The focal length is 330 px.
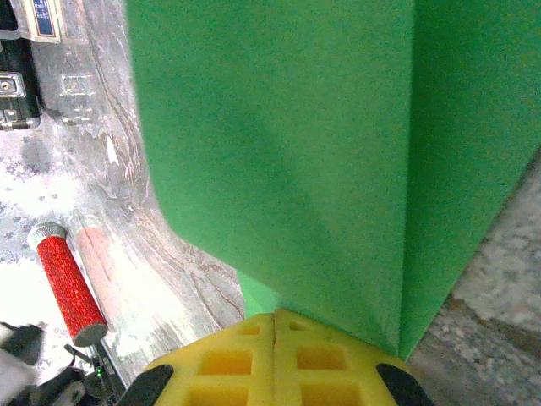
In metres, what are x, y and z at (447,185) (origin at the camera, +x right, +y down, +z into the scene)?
(0.027, -0.003, 0.050)

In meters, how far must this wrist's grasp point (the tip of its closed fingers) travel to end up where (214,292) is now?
0.044

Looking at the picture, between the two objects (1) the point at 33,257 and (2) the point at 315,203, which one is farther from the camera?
(1) the point at 33,257

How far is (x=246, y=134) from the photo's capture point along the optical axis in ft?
0.285

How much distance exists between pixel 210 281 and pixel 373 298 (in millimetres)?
78

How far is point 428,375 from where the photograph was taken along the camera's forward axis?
2.44 inches

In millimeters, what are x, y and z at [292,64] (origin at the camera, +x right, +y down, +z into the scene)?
(4, -28, 67)

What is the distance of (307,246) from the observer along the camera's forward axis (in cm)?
7.9

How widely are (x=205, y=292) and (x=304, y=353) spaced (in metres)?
0.075

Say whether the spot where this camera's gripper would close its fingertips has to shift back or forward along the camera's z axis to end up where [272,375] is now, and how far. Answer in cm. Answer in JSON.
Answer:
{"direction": "back", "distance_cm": 3.3}

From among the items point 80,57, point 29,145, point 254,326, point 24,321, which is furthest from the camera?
point 24,321

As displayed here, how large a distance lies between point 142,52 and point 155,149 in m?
0.037

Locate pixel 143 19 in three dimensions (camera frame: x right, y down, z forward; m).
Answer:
(-0.047, -0.067, 0.120)

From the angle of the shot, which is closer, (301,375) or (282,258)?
(301,375)

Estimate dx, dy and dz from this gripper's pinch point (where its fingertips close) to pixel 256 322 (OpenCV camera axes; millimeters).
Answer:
(-5, -5, -10)

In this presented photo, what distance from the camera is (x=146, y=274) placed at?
20.5 cm

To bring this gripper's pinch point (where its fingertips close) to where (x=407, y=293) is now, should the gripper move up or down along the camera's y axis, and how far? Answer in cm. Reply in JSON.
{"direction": "up", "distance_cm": 1.9}

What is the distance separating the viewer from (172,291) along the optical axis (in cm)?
17.2

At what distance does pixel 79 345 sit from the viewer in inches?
15.60

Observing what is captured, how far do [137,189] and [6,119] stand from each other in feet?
1.024

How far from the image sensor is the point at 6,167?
1.996ft

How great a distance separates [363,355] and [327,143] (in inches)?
1.70

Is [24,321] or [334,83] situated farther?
[24,321]

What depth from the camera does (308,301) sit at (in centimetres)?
8.4

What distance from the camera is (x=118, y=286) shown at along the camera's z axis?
28.9 centimetres

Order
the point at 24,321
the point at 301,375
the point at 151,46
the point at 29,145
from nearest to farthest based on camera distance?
the point at 301,375 < the point at 151,46 < the point at 29,145 < the point at 24,321

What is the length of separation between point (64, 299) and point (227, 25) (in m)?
0.457
